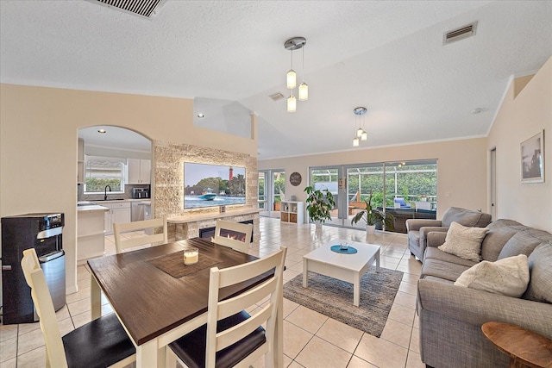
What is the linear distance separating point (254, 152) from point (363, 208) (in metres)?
3.67

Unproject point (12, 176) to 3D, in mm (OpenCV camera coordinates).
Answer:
(-2830, -83, 2271)

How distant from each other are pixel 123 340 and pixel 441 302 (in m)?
1.99

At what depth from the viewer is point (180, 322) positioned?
945mm

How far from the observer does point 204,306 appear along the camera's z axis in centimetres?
104

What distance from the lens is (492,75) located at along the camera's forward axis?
3053 mm

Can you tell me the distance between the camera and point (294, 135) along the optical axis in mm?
5941

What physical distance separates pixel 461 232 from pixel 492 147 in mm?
2683

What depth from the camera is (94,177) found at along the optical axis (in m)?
5.86

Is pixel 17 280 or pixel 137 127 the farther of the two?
pixel 137 127

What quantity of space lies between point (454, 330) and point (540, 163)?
83.7 inches

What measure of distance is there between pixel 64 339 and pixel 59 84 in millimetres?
2760

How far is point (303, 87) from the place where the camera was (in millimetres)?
2303

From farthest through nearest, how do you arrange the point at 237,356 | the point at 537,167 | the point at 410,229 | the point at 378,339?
1. the point at 410,229
2. the point at 537,167
3. the point at 378,339
4. the point at 237,356

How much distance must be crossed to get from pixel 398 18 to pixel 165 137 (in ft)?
11.5

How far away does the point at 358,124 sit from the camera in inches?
194

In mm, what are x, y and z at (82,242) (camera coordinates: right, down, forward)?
(-3360, 1018, 3670)

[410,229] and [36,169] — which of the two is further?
[410,229]

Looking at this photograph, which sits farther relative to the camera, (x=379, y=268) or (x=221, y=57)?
(x=379, y=268)

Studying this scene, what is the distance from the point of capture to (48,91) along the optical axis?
2.46 m

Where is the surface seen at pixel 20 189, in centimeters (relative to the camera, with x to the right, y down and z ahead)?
(-279, 6, 231)

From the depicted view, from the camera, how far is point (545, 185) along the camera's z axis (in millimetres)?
2150

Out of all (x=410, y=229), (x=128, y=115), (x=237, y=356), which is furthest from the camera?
(x=410, y=229)
